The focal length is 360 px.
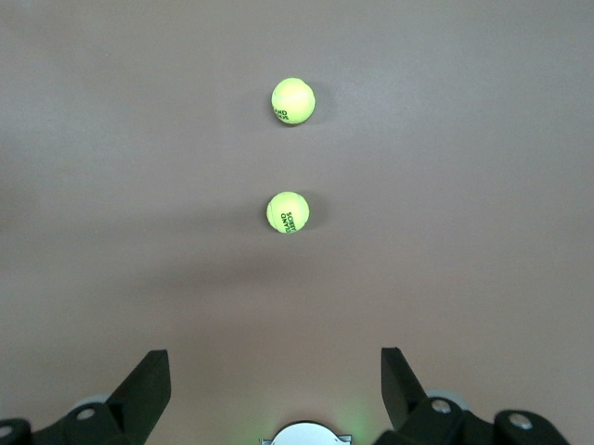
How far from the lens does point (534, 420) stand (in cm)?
9.3

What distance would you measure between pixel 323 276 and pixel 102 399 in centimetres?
51.6

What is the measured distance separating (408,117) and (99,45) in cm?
51.3

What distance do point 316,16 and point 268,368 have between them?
2.046ft

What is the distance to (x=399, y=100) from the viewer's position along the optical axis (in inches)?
22.85

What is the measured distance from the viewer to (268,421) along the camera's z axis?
715 millimetres

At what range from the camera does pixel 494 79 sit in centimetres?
56.9

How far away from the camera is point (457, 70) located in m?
0.568

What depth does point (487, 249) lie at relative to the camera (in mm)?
629

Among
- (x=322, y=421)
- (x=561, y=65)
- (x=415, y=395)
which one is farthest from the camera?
(x=322, y=421)

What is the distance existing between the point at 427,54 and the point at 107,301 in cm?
70.5

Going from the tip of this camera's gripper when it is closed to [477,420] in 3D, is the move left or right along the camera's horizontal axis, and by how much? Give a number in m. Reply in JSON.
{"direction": "right", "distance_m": 0.064}

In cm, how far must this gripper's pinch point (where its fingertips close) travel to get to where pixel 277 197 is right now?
42.7

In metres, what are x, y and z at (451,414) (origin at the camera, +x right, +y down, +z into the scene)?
(0.043, 0.053, 0.099)

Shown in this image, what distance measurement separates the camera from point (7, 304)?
0.672m

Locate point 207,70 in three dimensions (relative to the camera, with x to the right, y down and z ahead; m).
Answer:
(-0.149, -0.248, 0.578)

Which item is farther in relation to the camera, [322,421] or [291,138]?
[322,421]

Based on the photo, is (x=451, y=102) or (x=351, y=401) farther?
(x=351, y=401)

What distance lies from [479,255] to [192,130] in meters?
0.541

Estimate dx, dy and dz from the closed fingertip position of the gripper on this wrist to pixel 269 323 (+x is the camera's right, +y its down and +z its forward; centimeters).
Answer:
(-4.5, 12.5, 50.5)

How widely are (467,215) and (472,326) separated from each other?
0.696 ft

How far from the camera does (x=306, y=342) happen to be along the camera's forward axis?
0.675 meters

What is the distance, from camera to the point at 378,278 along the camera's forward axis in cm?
64.5

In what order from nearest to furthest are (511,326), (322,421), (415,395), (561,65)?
1. (415,395)
2. (561,65)
3. (511,326)
4. (322,421)

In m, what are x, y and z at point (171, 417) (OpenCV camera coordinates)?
(-0.258, 0.391, 0.718)

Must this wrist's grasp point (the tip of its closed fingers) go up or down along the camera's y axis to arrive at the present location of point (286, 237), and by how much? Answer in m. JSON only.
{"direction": "up", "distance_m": 0.035}

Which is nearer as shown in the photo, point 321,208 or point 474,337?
point 321,208
